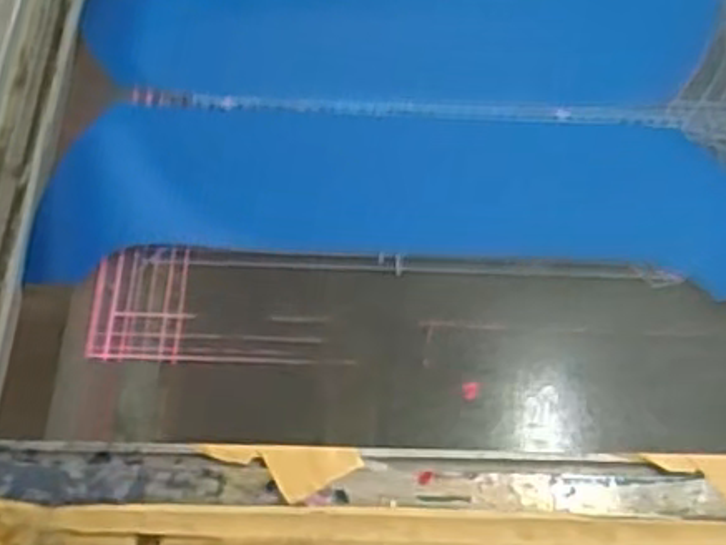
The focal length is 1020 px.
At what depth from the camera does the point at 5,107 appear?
2.302 ft

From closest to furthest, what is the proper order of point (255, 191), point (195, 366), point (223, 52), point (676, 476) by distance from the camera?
point (676, 476), point (195, 366), point (255, 191), point (223, 52)

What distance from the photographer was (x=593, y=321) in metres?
0.64

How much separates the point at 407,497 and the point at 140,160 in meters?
0.30

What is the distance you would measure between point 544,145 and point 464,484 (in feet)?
0.90

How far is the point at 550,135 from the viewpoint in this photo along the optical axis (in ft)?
2.38

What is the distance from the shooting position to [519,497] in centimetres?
54.1

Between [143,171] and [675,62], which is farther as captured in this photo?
[675,62]

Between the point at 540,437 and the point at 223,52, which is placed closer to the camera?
the point at 540,437

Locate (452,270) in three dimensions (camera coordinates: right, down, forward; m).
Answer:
(0.058, -0.002, 0.659)

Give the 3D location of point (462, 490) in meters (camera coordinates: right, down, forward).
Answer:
(0.052, 0.115, 0.539)

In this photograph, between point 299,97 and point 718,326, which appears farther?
point 299,97

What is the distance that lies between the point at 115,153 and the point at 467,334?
0.27 m

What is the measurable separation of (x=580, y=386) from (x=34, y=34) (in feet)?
1.53

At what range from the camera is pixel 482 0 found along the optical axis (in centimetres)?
78.8

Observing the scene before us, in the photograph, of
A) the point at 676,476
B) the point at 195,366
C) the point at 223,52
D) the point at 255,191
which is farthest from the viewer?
the point at 223,52

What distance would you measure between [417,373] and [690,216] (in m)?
0.22

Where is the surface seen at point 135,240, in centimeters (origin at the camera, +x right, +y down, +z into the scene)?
(-14.8, -2.1, 65.5)

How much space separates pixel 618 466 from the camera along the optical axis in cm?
55.6

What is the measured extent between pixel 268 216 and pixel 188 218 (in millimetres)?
53

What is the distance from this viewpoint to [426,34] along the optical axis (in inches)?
30.38

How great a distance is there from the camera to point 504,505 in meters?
0.54

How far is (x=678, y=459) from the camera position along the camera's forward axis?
559mm
